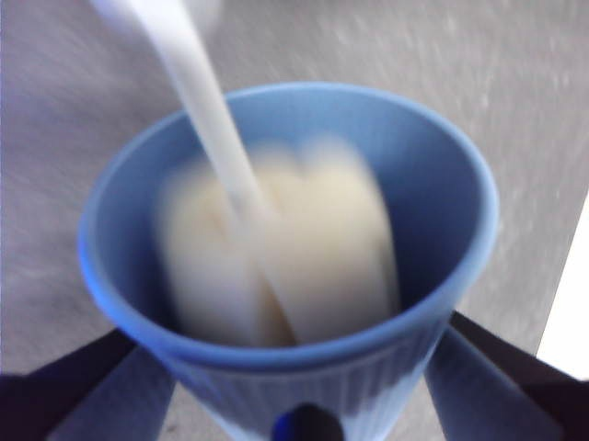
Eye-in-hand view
- the sponge seen at x=286, y=247–the cup seen at x=304, y=367 distance: 4.4 cm
- farthest of the cup seen at x=304, y=367 and the sponge seen at x=286, y=247: The sponge
- d(the spot at pixel x=57, y=55, the spot at pixel x=200, y=53): 5.2 cm
- depth reading for the spot at pixel x=296, y=117: 12.3 cm
- nearest to cam (the spot at pixel x=281, y=238|the spot at pixel x=248, y=20): The spot at pixel x=281, y=238
- the spot at pixel x=200, y=53 z-depth: 16.9 cm
- nearer item, the spot at pixel x=164, y=241 vs the spot at pixel x=567, y=314: The spot at pixel x=164, y=241
